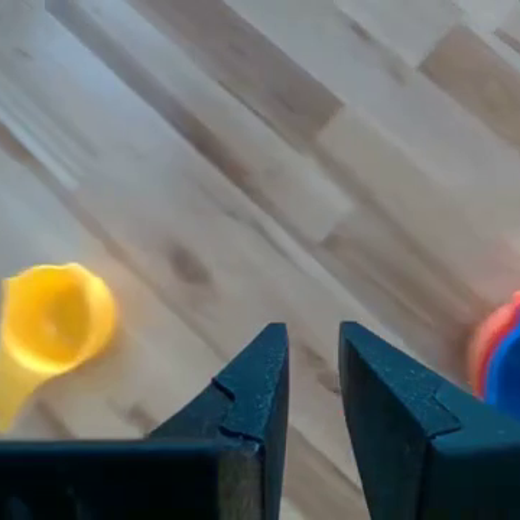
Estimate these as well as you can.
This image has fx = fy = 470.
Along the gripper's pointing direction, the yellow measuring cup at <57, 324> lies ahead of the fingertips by 21 centimeters.
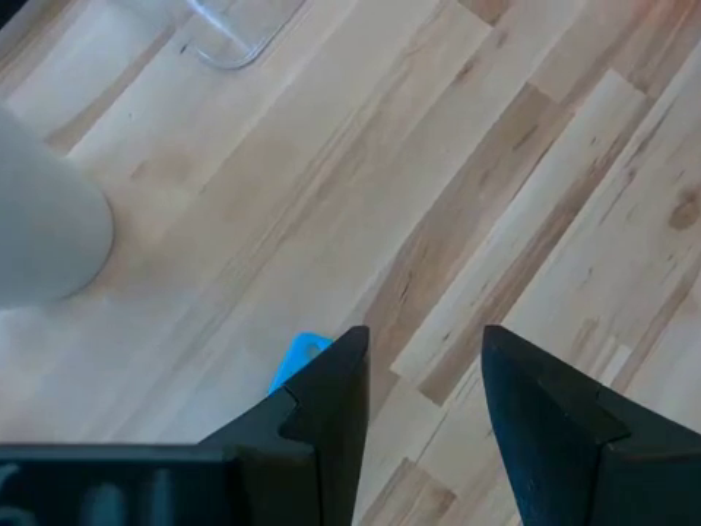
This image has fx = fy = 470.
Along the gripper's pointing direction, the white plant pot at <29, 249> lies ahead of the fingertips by 12 centimeters.
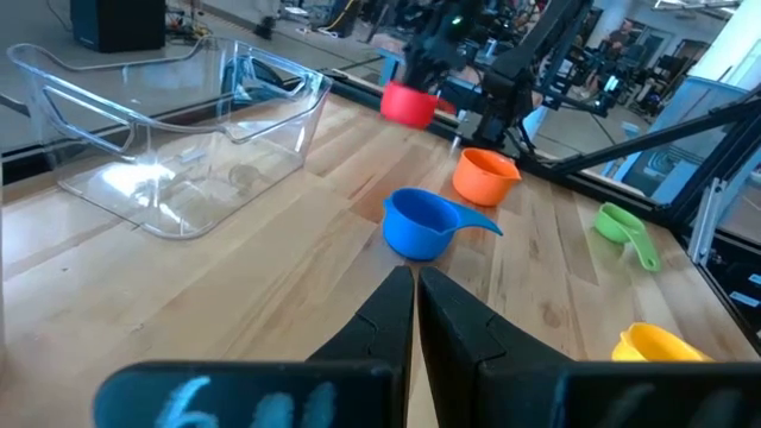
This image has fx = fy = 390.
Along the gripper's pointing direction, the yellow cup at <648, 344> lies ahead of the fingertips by 19 centimeters.
